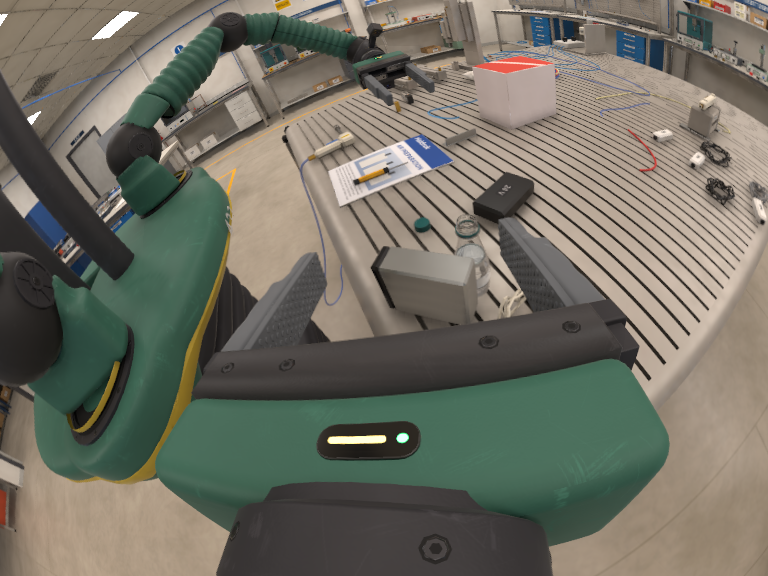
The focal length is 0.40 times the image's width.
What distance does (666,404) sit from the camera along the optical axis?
0.83m

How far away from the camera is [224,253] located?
0.32 meters

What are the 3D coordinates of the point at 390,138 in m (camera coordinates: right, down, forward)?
(0.020, -0.459, 0.873)

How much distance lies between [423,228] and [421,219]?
0.02m

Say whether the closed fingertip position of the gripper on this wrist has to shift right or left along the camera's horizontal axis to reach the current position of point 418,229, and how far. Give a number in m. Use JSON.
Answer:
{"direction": "right", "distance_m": 0.050}

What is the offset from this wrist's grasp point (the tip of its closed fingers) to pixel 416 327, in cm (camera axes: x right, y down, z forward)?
(3.3, 7.9, 26.6)

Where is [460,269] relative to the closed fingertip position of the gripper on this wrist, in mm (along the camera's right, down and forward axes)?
(77, -1, 180)

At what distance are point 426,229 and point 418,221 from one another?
0.077 ft

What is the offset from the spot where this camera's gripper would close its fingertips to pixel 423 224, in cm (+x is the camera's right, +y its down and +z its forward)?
(5.9, -9.7, 38.0)

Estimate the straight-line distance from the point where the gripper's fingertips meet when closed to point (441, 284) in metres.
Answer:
0.19

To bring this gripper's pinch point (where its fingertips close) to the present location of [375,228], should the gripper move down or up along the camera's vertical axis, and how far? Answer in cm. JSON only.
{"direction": "up", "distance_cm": 9.9}

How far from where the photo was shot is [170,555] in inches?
36.67

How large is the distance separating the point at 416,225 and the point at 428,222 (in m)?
0.02

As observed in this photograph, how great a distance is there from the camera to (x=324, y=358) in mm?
75

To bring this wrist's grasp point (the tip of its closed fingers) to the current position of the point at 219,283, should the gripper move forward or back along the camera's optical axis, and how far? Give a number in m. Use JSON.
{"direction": "forward", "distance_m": 0.119}

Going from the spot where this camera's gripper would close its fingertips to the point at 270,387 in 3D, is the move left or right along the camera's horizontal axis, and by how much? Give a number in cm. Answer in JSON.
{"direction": "left", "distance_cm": 4.2}

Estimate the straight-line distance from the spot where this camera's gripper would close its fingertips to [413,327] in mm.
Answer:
281

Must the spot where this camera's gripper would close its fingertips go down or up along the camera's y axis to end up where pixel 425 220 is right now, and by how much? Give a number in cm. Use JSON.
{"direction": "up", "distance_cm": 10.6}

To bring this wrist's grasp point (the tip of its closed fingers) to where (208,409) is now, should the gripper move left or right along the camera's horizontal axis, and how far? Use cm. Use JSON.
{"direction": "left", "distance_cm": 5.8}

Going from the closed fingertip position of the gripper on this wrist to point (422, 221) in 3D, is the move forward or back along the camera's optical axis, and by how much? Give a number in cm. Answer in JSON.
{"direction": "forward", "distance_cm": 38.6}
